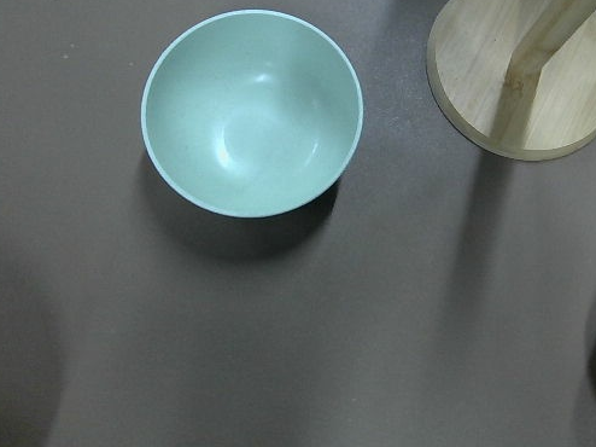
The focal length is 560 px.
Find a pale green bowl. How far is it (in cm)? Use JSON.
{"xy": [252, 105], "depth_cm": 39.1}
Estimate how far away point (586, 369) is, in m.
0.373
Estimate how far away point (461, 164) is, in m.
0.404
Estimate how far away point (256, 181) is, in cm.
37.6
